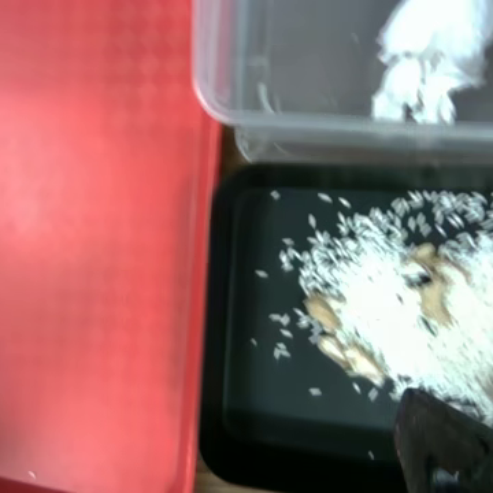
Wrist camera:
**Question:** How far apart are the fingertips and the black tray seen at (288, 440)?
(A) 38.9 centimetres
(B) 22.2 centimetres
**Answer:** B

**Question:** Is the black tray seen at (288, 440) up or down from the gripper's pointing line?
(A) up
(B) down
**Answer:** B

